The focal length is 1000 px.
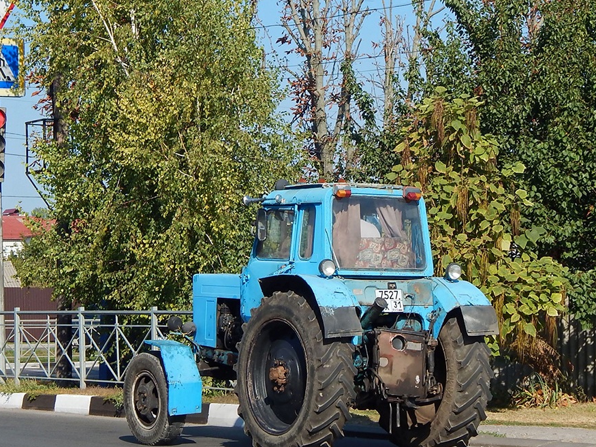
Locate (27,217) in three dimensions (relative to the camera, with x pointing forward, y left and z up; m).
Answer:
(17.45, 4.73, 0.10)

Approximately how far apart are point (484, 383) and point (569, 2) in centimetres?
742

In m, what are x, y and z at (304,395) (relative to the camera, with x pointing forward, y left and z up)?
(9.31, -0.06, -1.60)

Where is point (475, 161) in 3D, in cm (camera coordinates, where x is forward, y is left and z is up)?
(1312, -231, 80)

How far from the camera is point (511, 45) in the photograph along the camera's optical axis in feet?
48.6

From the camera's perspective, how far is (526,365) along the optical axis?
14.3 metres

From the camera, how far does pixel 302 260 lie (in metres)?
9.96

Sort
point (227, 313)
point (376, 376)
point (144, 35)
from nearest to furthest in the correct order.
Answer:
point (376, 376), point (227, 313), point (144, 35)

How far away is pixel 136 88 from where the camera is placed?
15.3m

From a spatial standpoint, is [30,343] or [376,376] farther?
[30,343]

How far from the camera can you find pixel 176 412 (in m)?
10.5

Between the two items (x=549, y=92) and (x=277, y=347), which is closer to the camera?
(x=277, y=347)

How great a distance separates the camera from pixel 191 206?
15.6m

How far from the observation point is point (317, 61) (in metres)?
27.6

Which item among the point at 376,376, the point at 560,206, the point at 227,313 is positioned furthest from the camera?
the point at 560,206

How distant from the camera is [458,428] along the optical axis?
32.0ft

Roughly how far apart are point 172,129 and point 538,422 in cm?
707

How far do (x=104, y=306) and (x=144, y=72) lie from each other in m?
4.32

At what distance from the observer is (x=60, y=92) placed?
17.3 metres

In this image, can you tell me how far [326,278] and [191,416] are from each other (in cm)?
471

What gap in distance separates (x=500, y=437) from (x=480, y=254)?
2.74m

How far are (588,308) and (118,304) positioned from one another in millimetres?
7832
